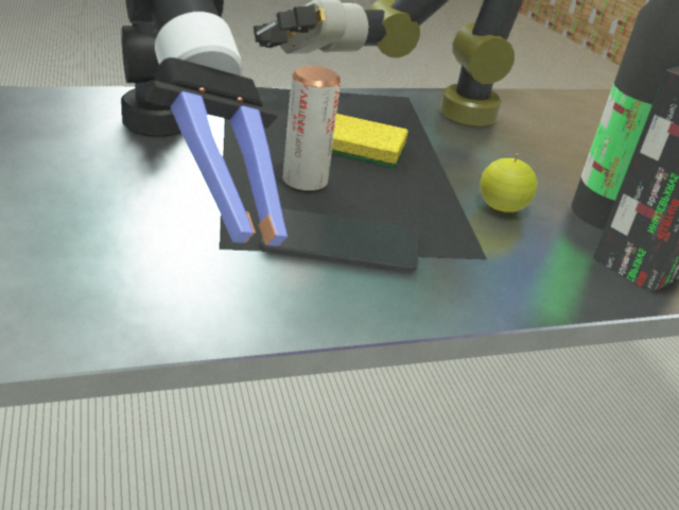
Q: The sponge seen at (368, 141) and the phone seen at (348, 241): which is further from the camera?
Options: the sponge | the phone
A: the sponge
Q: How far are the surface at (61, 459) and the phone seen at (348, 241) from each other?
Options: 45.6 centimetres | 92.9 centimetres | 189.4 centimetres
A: 92.9 centimetres
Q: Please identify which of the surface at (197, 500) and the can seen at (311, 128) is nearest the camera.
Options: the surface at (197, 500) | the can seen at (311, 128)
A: the can seen at (311, 128)
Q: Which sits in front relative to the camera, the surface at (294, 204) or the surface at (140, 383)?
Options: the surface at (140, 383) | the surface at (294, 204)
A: the surface at (140, 383)
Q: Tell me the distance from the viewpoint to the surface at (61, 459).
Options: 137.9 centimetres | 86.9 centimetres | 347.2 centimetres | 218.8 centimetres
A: 137.9 centimetres
